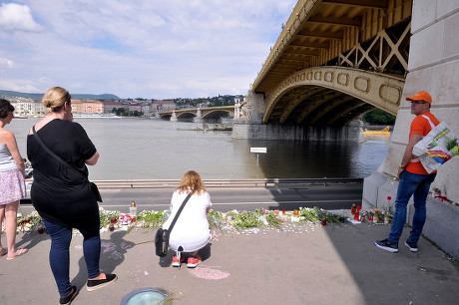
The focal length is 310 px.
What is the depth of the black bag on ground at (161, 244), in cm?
310.4
